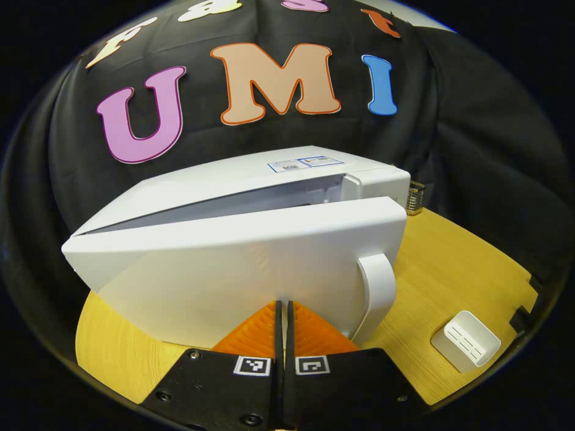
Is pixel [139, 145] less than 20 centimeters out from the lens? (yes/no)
no
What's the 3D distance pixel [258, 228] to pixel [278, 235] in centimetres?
around 1.3 centimeters
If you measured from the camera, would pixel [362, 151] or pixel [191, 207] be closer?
pixel [191, 207]
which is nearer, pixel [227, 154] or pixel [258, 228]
pixel [258, 228]
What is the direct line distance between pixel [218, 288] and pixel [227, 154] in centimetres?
around 46.5 centimeters
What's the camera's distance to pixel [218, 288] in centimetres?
around 12.5 centimeters
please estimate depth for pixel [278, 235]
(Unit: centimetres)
around 10.9 centimeters
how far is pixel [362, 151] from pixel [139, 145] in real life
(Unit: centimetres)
around 70.1 centimeters
